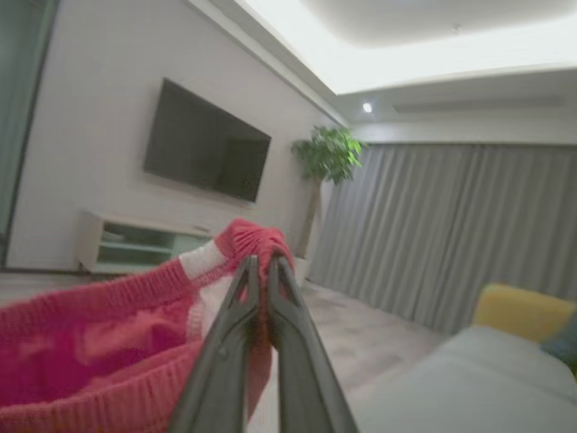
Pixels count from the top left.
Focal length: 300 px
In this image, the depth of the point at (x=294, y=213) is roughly 378.2 centimeters.
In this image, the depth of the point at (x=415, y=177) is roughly 369.7 centimeters.
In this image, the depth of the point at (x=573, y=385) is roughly 121.3 centimeters.
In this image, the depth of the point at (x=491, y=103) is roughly 319.2 centimeters.
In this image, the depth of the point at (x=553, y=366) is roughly 143.9 centimeters.
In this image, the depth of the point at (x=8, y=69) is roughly 175.2 centimeters.
